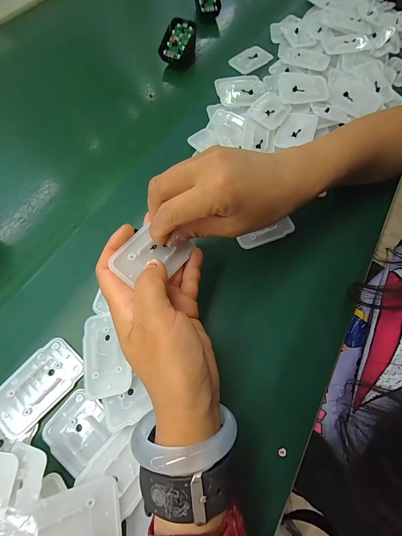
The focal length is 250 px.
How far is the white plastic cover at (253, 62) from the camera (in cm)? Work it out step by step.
Endpoints: (234, 69), (266, 50)
Actual size ≈ 5.9 cm
Apparent size = sqrt((266 - 234)^2 + (69 - 50)^2) = 37 px
Distance from the camera = focal length * actual size / apparent size = 250 * 5.9 / 37 = 39.9 cm
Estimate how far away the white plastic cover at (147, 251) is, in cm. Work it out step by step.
Endpoints: (108, 265), (195, 246)
Actual size ≈ 7.1 cm
Apparent size = sqrt((195 - 108)^2 + (265 - 246)^2) = 89 px
Distance from the camera = focal length * actual size / apparent size = 250 * 7.1 / 89 = 19.9 cm
